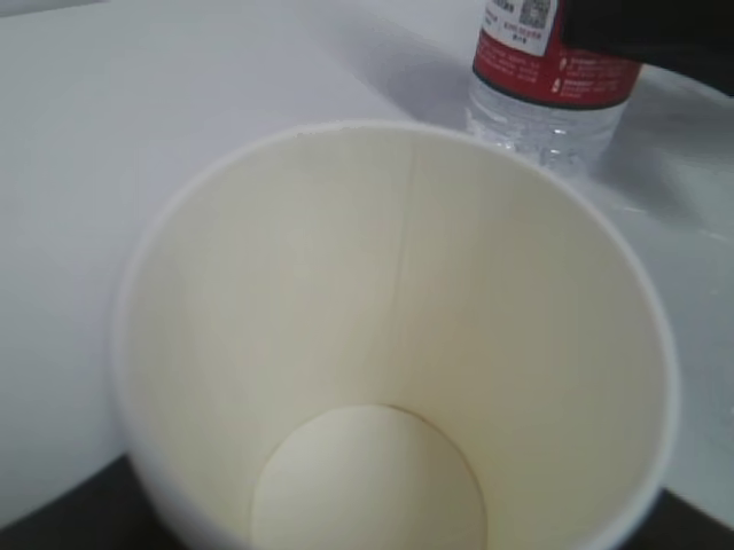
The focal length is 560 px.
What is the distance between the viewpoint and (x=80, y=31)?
314 mm

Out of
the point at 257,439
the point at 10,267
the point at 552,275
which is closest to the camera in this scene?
the point at 552,275

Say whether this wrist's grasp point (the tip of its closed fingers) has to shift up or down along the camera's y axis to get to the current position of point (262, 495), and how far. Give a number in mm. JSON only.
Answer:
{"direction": "down", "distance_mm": 21}

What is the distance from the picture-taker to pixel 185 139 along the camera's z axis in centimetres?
24.1

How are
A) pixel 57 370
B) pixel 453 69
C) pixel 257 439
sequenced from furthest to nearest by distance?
pixel 453 69 → pixel 57 370 → pixel 257 439

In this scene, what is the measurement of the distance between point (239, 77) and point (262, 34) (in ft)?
0.19

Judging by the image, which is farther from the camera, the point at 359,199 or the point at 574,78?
the point at 574,78

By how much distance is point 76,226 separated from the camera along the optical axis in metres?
0.19

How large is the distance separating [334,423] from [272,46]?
0.799 ft

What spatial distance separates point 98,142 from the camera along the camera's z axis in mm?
234

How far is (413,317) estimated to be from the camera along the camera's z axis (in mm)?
135

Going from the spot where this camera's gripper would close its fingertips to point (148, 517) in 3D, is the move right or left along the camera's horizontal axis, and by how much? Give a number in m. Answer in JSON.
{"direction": "left", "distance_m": 0.031}

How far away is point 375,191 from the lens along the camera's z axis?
113 mm

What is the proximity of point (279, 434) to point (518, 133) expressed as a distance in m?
0.16

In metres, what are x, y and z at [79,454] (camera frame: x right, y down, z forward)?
(-0.068, 0.047, 0.135)

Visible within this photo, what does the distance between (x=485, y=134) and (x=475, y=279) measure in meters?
0.14

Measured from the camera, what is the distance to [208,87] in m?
0.28

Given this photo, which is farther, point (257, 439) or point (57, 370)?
point (57, 370)

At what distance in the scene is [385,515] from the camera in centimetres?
13.3

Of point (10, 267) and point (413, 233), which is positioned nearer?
point (413, 233)

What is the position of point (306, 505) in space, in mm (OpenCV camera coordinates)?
(-14, 59, 133)

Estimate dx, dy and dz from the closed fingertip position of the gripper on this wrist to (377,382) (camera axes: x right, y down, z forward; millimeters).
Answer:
(0, -2, 28)

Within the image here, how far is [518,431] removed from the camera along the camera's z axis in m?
0.11

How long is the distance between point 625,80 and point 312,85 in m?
0.15

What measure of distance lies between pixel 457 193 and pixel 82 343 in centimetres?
11.4

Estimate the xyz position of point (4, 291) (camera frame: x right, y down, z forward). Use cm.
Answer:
(-10.8, 1.1, 17.0)

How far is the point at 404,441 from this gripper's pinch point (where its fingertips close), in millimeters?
31
